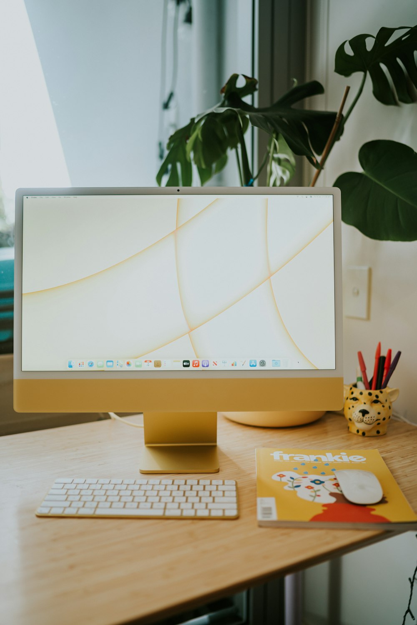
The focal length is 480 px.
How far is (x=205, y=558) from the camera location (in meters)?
0.59

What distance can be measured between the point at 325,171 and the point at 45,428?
3.29 ft

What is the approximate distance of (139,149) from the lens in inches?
53.0

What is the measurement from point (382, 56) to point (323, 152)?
0.76 feet

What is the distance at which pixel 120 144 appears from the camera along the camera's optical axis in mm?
1314

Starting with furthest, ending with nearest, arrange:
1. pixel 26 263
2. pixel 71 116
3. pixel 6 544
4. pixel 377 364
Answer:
pixel 71 116, pixel 377 364, pixel 26 263, pixel 6 544

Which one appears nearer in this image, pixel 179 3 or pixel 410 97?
pixel 410 97

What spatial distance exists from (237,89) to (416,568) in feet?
3.97

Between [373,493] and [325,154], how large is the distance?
76 centimetres

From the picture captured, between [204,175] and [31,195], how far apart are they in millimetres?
603

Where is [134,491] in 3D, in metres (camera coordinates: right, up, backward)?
(-0.11, -0.28, -0.74)

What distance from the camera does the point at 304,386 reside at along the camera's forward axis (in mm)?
819

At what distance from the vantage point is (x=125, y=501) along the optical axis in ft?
2.35

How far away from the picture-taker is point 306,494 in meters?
0.73

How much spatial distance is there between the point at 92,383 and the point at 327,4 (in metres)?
1.16

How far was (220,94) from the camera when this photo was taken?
1.45m

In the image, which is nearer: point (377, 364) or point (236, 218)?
point (236, 218)

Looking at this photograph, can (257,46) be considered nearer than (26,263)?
No

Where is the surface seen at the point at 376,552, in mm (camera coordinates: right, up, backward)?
(427, -609, -1217)

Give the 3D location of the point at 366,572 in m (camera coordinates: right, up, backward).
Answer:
(0.41, -0.68, -1.25)

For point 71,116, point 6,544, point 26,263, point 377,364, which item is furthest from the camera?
point 71,116

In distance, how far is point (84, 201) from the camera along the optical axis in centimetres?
82

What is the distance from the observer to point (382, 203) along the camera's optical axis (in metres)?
0.98
